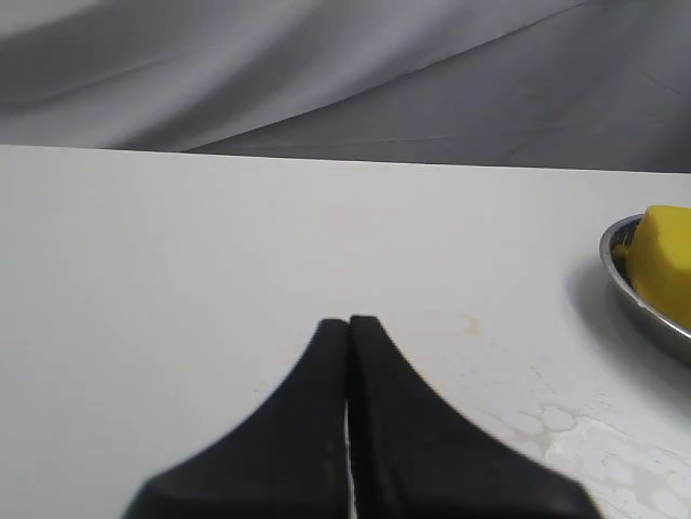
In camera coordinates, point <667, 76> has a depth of 115.1 centimeters.
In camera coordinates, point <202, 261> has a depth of 48.3 centimeters.
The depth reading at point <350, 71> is 115.4 centimeters.
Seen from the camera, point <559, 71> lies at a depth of 114.8 centimeters.
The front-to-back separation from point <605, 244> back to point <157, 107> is 76.2 centimeters.
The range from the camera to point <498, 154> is 125.0 centimeters.
